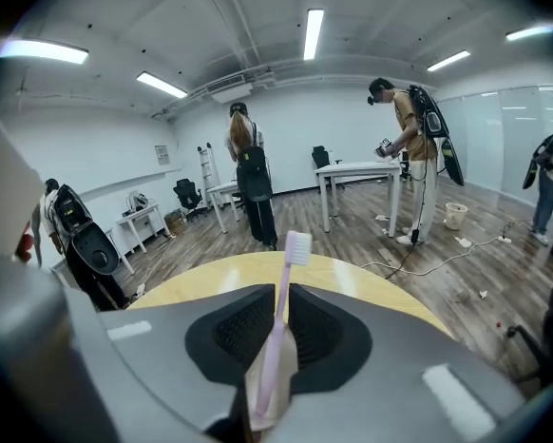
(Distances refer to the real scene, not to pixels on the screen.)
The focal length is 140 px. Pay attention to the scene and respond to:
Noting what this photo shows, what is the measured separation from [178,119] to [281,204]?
159.56 inches

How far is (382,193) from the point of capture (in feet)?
7.856

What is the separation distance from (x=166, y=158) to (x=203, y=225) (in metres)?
2.451

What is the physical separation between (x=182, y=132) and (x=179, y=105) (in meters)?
0.876

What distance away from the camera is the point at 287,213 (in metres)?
2.504

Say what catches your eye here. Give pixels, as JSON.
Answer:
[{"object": "lilac toothbrush", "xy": [295, 249]}, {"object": "cup", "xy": [285, 375]}]

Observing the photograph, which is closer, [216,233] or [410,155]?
[410,155]

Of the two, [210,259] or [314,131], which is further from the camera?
[314,131]

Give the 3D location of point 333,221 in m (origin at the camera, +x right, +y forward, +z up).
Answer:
(0.776, 1.884, -0.009)

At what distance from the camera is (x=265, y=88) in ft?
9.151

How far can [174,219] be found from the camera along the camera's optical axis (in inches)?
106.77

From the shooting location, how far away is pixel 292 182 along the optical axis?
366.8 cm

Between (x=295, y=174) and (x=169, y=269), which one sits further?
(x=295, y=174)

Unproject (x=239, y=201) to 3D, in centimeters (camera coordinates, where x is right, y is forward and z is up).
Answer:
(-95.4, 366.9, 52.8)

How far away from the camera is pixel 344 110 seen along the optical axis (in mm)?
2771

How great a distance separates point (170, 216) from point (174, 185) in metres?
1.472

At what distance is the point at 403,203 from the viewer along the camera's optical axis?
1817mm

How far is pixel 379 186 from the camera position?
110.65 inches
